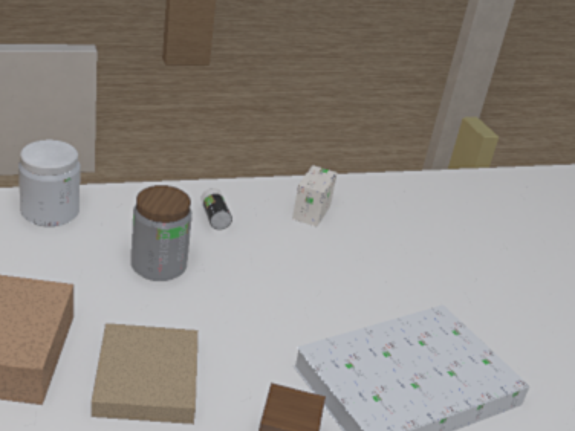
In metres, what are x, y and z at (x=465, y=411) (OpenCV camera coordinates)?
(0.188, 0.209, 0.868)

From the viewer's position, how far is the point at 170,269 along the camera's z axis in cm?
100.0

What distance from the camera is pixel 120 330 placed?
0.889 meters

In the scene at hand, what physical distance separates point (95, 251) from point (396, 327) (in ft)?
1.321

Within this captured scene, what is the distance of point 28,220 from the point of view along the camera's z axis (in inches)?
42.02

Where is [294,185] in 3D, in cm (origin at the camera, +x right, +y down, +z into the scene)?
(1.0, -4.7, 126.4)

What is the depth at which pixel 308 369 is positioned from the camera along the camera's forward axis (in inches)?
35.29

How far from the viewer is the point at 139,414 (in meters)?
0.812

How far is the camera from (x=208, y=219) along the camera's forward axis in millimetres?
1122

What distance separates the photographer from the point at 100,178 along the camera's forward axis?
289.5cm

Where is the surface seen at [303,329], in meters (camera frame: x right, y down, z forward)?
(0.019, 0.139, 0.979)

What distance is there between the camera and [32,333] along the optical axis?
82.4 cm

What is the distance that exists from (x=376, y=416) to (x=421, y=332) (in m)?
0.157

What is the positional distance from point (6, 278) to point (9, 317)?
0.220 feet

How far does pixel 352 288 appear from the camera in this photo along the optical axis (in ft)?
3.489
